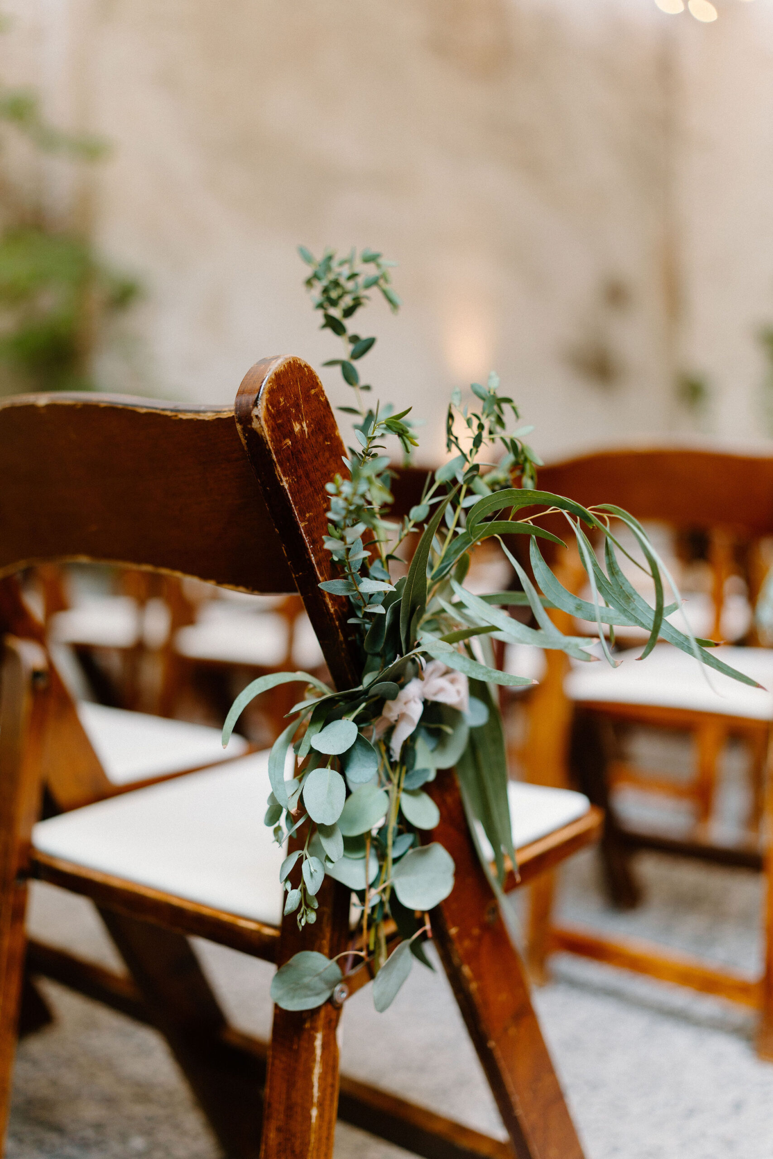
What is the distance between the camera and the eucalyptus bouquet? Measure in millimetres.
774 millimetres
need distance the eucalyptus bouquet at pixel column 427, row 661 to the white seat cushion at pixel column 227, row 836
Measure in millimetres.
283 millimetres
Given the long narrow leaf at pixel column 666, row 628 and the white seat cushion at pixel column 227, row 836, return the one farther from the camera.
the white seat cushion
